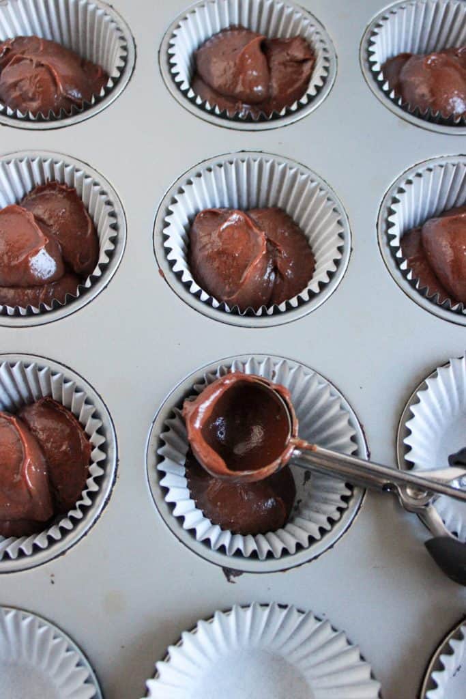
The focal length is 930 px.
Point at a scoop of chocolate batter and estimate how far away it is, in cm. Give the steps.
Pixel: (249, 257)
Endpoints: (190, 242), (313, 270)
Size in the image = sqrt((313 - 190)^2 + (270 - 242)^2) = 126 px
Real size ≈ 4.5 cm
Depth = focal length * real size / size in the image = 930 * 4.5 / 126 = 33.2 cm
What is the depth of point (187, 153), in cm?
34.5
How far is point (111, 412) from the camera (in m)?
0.304
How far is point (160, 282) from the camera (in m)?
0.323
